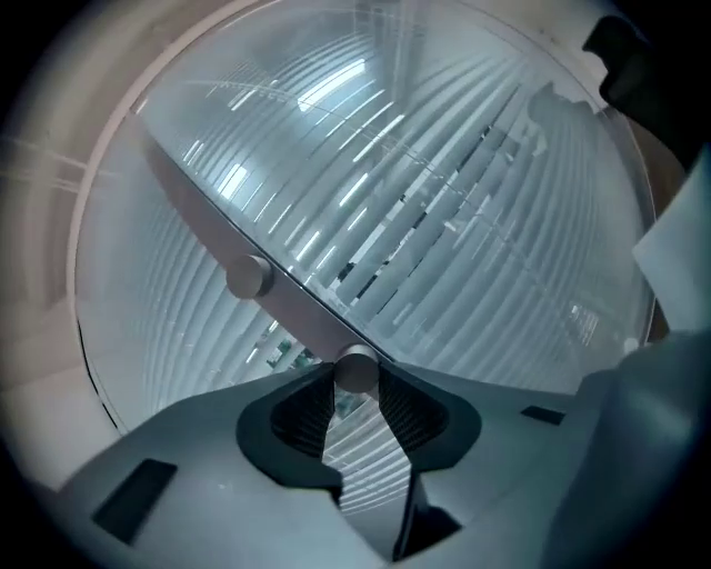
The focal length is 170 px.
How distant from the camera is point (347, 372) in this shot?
0.094m

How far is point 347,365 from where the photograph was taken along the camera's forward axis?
0.307 feet
